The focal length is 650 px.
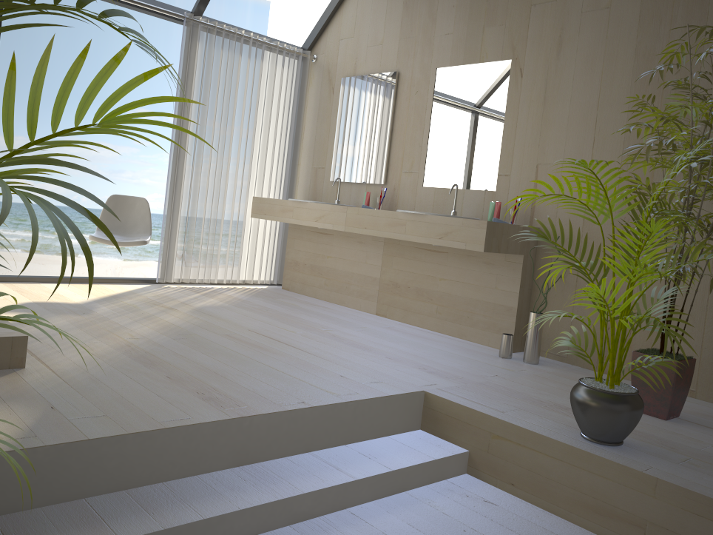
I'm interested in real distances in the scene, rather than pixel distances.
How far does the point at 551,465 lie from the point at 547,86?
8.10 feet

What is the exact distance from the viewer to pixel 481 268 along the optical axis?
4.17 meters

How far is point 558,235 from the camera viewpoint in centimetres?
391

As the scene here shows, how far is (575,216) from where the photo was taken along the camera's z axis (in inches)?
151

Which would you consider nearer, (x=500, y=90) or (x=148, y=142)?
(x=500, y=90)

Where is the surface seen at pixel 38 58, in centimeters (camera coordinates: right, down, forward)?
(-660, -433, 1348)

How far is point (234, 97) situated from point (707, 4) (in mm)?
3434

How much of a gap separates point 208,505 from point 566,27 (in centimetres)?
336

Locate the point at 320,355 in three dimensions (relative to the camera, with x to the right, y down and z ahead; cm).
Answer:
(-18, 44, 333)

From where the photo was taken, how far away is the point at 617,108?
3.65 meters

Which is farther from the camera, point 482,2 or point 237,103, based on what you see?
point 237,103

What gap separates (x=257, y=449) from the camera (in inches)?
91.1

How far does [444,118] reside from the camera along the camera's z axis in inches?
181

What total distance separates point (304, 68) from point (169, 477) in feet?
14.2

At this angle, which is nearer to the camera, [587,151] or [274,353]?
[274,353]

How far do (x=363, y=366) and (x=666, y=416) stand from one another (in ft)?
4.46

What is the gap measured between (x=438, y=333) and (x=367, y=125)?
181cm

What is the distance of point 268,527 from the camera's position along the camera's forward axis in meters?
2.05

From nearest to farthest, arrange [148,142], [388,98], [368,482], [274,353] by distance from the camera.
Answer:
[368,482] < [274,353] < [388,98] < [148,142]

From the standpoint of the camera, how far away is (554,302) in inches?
155

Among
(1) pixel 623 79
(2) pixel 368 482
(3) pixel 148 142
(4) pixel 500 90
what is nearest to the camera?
(2) pixel 368 482

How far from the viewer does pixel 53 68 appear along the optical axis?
44.7ft

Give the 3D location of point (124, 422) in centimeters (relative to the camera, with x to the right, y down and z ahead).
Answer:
(-73, 48, 209)
